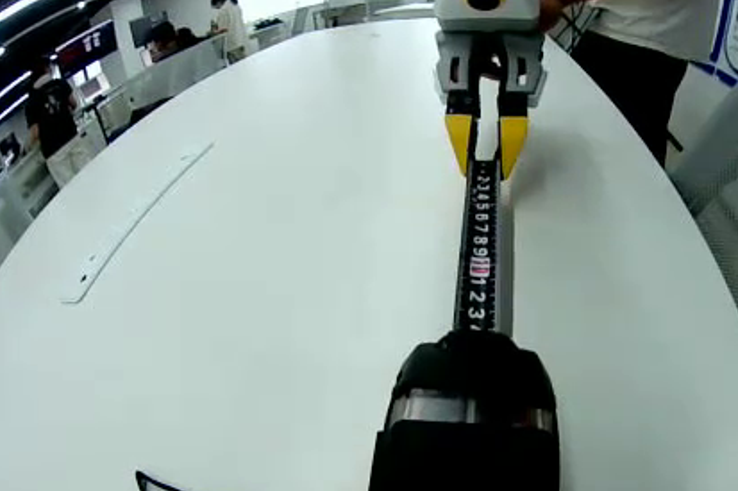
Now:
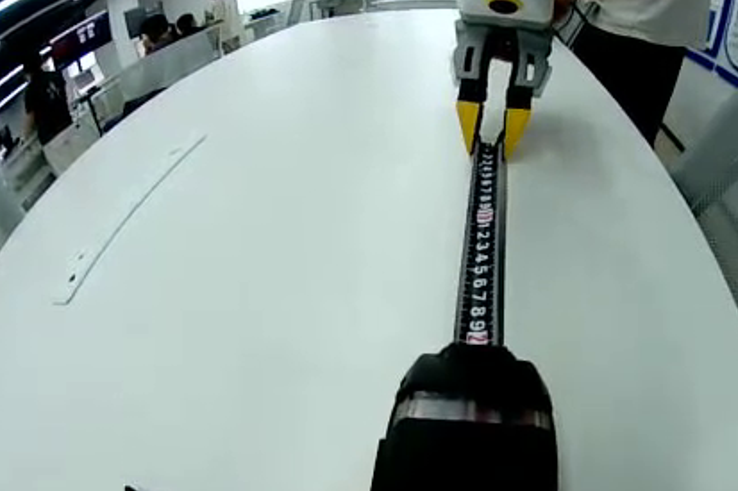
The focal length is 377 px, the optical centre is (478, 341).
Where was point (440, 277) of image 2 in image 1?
[442, 275]
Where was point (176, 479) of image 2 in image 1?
[183, 469]
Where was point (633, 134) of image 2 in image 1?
[632, 137]
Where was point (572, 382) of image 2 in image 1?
[571, 373]
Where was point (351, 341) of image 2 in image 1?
[356, 336]
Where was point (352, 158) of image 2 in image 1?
[357, 163]
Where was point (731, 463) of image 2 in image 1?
[732, 452]
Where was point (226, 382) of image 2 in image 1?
[234, 376]
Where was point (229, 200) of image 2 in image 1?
[237, 205]
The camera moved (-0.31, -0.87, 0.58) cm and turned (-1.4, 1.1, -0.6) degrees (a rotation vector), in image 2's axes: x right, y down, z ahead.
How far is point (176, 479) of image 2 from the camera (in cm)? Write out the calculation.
In image 1: (183, 469)
Lens distortion: too large to triangulate
Depth ≈ 13.5 cm
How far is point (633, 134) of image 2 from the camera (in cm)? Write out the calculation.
In image 1: (632, 137)
Lens distortion: too large to triangulate
Depth ≈ 38.3 cm
